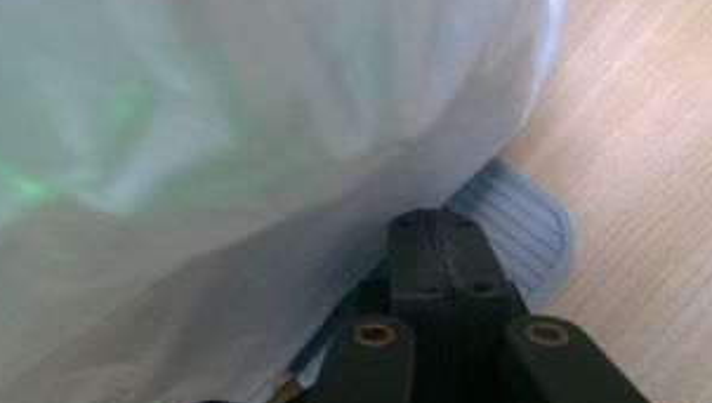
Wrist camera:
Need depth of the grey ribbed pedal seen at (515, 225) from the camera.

~12.1 cm

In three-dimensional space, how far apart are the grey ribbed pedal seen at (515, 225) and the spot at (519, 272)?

~1.2 cm

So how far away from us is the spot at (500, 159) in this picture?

~13.9 cm

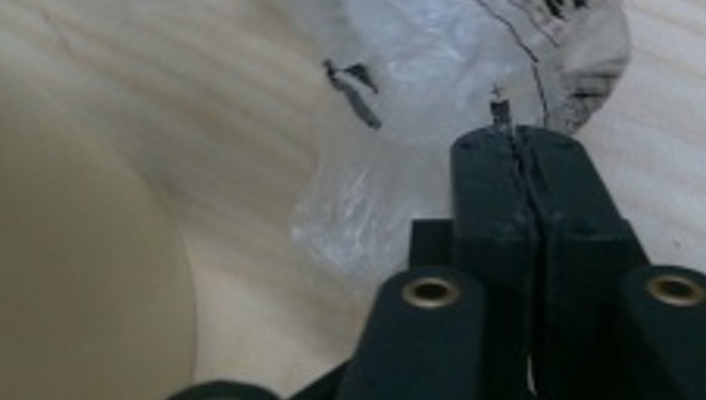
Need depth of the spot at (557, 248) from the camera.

~7.4 cm

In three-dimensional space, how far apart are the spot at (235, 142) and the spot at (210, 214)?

~1.9 cm

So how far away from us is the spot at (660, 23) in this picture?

~15.7 cm

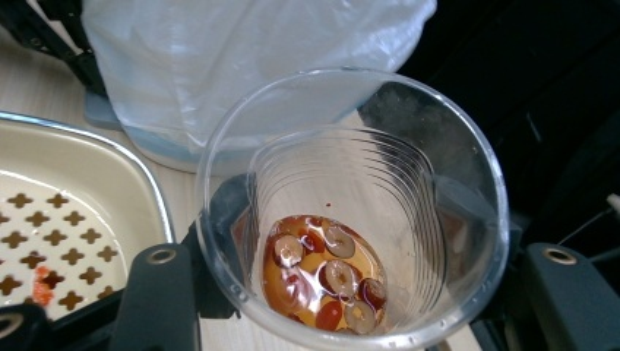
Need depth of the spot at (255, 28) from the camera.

~19.7 cm

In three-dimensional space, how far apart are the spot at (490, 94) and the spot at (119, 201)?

~131.6 cm

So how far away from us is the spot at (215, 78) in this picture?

~21.8 cm

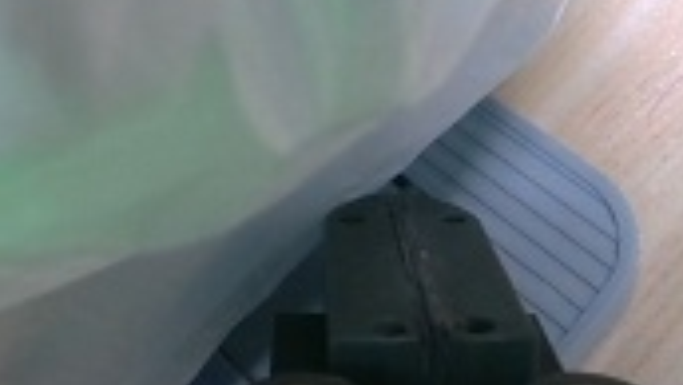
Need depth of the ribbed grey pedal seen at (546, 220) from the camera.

~11.6 cm

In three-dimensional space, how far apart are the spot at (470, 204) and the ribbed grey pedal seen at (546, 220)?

~1.0 cm

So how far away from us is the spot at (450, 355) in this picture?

~7.4 cm

